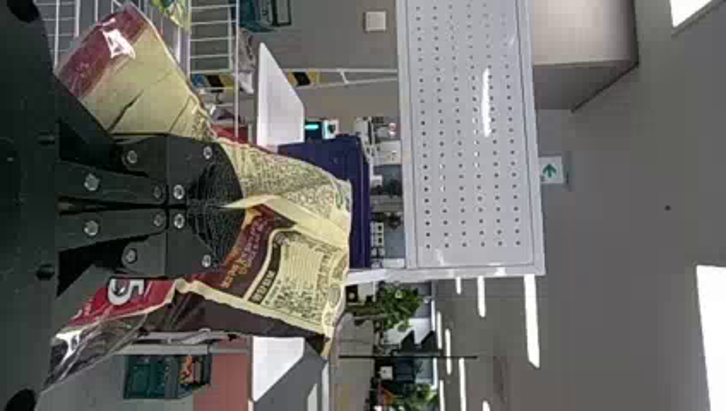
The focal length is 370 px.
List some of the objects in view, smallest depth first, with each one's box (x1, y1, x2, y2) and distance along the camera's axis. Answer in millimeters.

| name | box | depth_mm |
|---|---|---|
| white perforated metal panel | [397, 0, 543, 274] | 527 |
| green exit sign | [539, 156, 567, 185] | 3116 |

